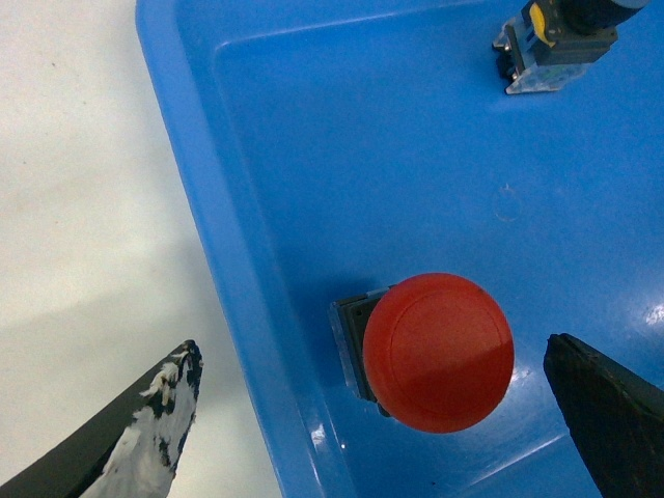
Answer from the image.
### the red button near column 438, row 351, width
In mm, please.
37 mm

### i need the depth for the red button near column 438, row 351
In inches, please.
3.9 in

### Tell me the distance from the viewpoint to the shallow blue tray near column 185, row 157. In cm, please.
14.1 cm

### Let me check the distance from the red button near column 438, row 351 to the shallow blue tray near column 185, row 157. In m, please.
0.103 m

